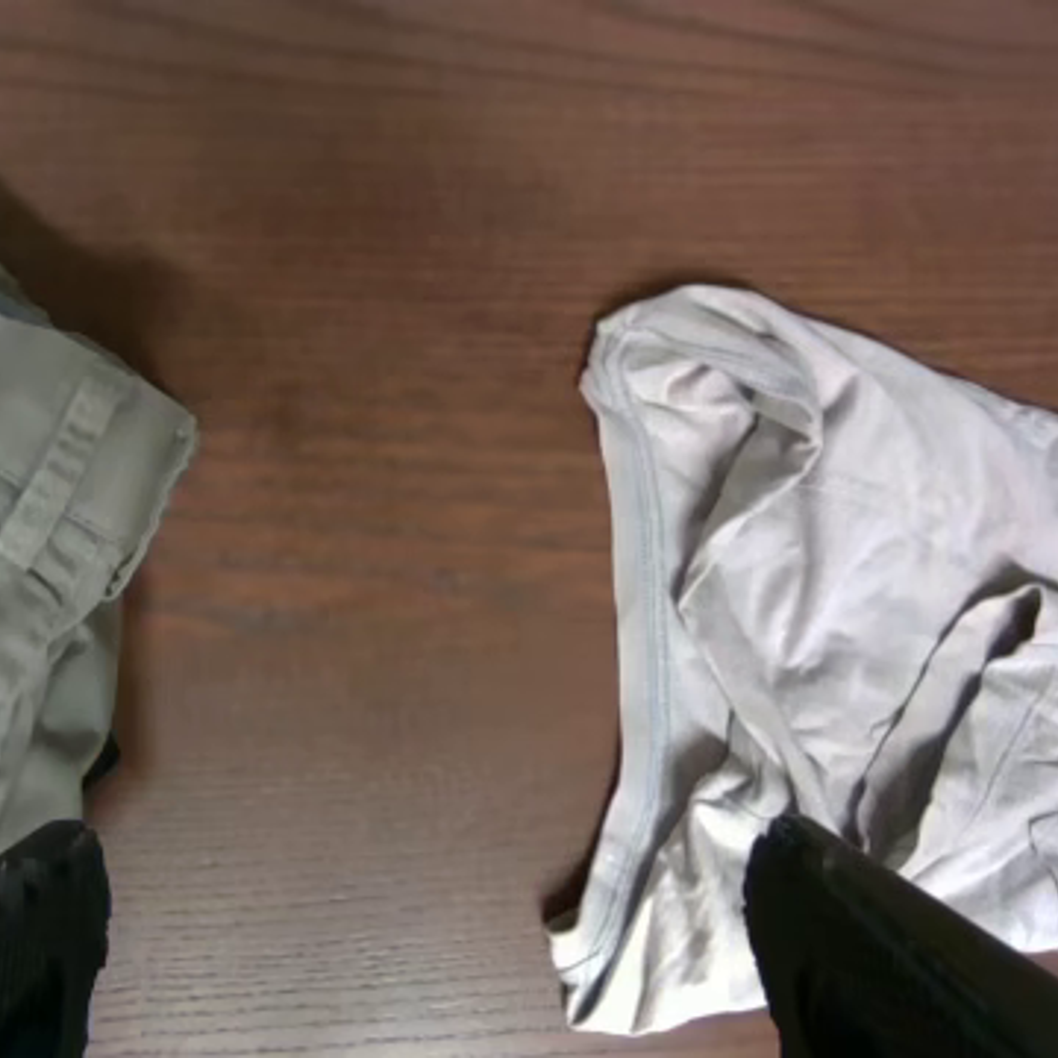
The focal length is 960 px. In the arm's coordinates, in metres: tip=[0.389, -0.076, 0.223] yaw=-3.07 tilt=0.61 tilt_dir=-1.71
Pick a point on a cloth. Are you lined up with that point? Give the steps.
Cloth: at (994, 627)
Going straight down, the gripper lands at: (325, 723)
Gap right in the picture ≈ 0.251 m
Gap up in the picture ≈ 0.035 m
Picture right, in the arm's axes = (cos(yaw), sin(yaw)) = (cos(-3.07), sin(-3.07)) = (-0.997, -0.072)
Picture up, in the arm's axes = (-sin(yaw), cos(yaw)) = (0.072, -0.997)
Move = gap right × picture right + gap up × picture up = 0.251 × (-0.997, -0.072) + 0.035 × (0.072, -0.997) = (-0.248, -0.053) m
New position = tip + move = (0.389, -0.076) + (-0.248, -0.053) = (0.141, -0.129) m
Distance to move = √((-0.248)² + (-0.053)²) = 0.254 m
Lined up (within 0.02 m)? 0.254 ≥ 0.02, so no
